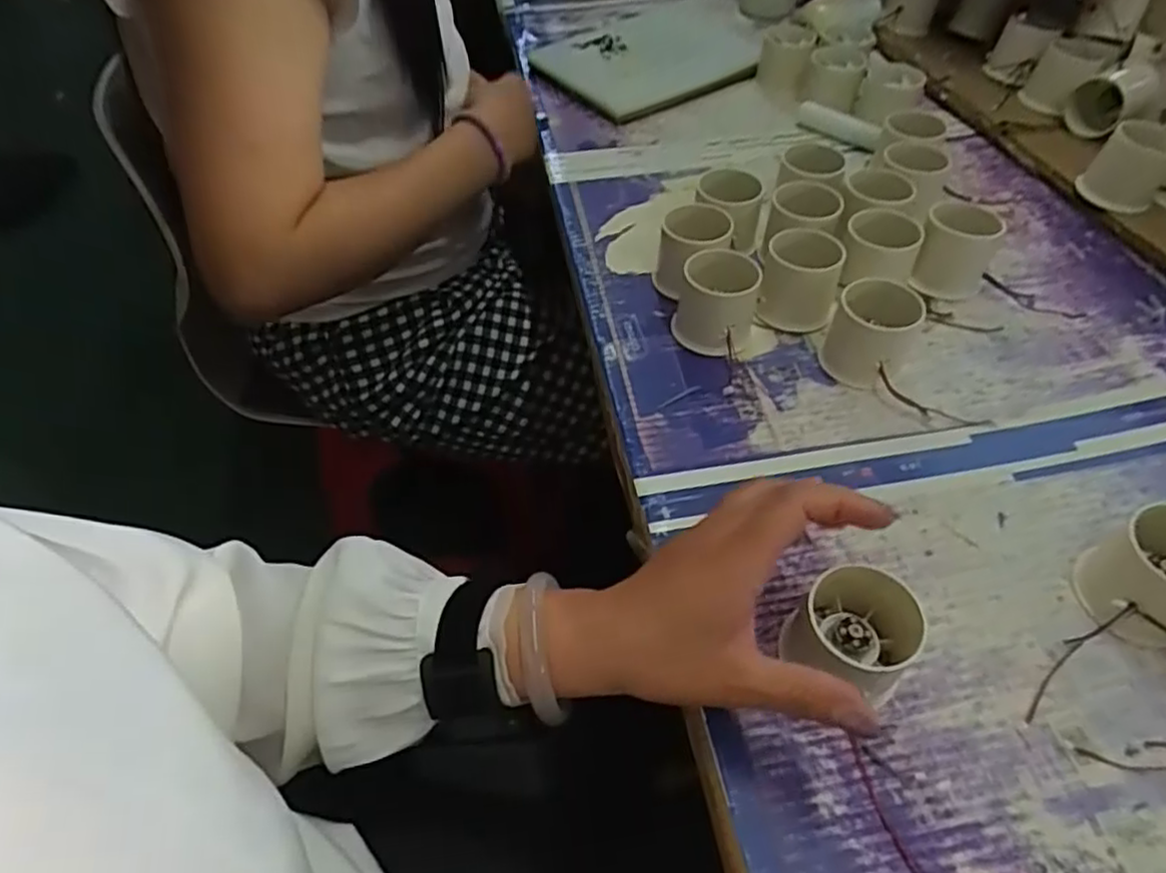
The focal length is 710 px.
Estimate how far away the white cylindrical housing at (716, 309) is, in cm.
48.5
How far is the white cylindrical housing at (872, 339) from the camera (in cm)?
46.4
